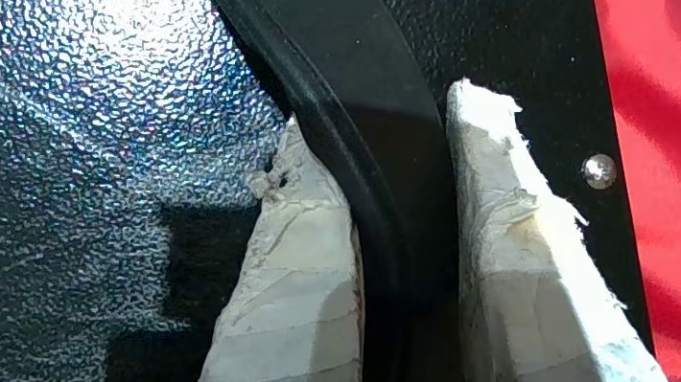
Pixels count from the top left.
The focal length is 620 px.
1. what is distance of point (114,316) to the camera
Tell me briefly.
About 14.3cm from the camera.
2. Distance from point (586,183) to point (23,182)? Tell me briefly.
Roughly 13.6cm.
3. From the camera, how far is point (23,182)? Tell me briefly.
13.7cm, roughly.
